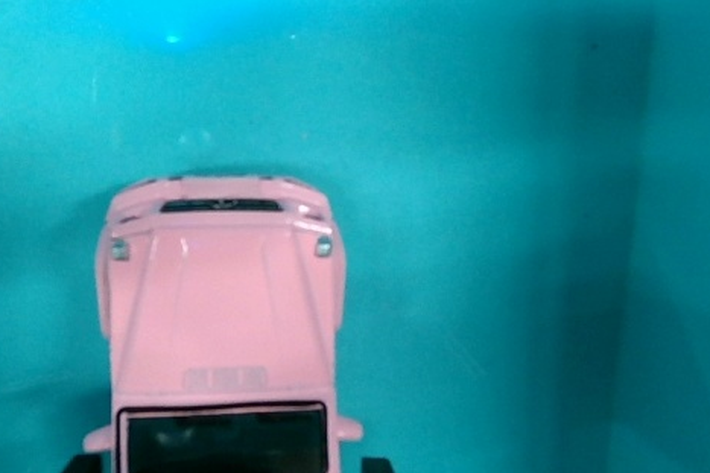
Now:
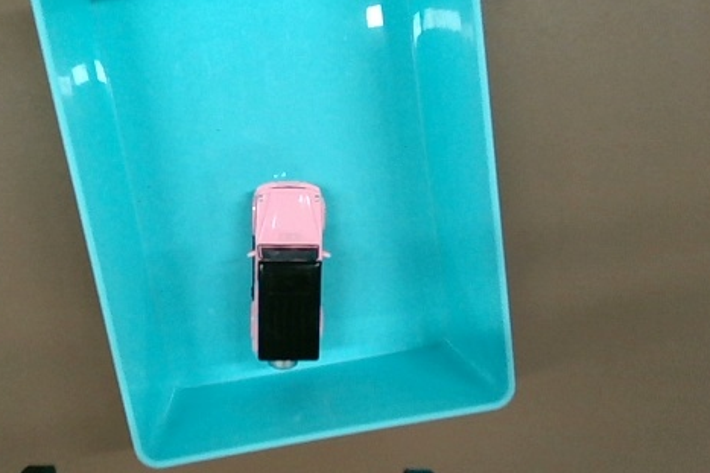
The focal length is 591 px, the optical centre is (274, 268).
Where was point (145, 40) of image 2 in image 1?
out of view
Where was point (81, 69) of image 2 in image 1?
out of view
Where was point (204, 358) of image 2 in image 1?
out of view
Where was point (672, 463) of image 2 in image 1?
out of view
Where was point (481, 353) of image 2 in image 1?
out of view
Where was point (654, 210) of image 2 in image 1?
out of view
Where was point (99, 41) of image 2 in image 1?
out of view
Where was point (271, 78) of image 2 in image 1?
out of view
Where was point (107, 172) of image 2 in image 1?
out of view
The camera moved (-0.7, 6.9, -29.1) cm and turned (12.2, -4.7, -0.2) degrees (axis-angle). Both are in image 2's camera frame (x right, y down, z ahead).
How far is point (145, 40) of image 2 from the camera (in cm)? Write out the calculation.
In image 1: out of view, so can't triangulate
Depth by eye ≈ 40.8 cm
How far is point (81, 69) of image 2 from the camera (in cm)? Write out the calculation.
In image 1: out of view, so can't triangulate
Depth by eye ≈ 36.8 cm
